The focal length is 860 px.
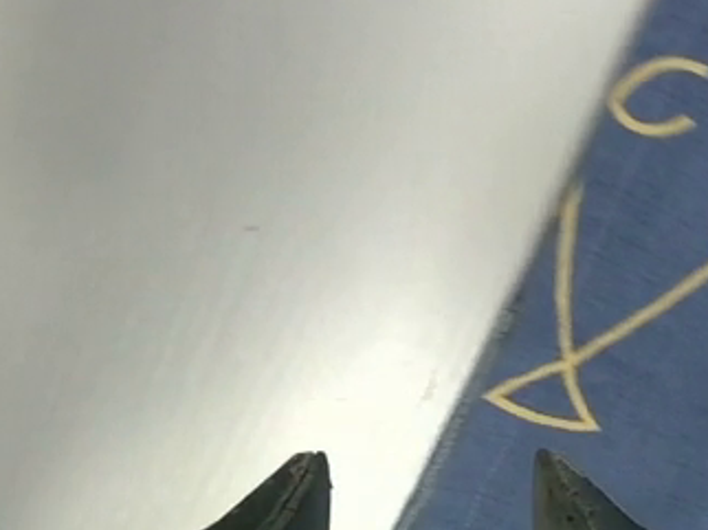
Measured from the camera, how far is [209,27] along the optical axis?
0.271 m

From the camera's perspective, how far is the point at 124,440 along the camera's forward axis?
284mm

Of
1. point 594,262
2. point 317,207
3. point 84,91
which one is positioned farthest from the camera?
point 594,262

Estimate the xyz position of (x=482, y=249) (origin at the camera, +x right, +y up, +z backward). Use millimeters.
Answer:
(45, 5, -303)

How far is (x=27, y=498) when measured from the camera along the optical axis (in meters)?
0.280

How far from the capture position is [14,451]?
0.276 metres

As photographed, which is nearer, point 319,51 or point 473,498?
point 319,51

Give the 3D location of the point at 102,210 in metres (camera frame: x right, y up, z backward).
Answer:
(-0.076, 0.016, -0.272)

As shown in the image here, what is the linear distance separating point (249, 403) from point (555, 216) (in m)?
0.126

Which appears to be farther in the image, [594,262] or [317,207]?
[594,262]

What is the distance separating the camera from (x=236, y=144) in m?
0.278

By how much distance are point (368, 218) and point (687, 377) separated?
0.475 ft

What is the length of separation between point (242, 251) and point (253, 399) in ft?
0.165

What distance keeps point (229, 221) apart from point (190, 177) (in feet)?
0.059

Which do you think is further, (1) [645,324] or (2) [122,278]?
(1) [645,324]

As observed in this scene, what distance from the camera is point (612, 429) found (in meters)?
0.323

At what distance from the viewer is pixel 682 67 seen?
1.007ft

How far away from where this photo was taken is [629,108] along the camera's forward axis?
0.305 m

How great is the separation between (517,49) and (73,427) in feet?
0.630

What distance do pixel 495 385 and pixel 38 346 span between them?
0.155 metres

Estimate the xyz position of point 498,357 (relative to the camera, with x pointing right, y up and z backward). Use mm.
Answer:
(52, -34, -308)

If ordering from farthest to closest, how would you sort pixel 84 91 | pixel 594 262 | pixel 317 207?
pixel 594 262, pixel 317 207, pixel 84 91

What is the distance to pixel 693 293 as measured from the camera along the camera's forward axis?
0.325 metres
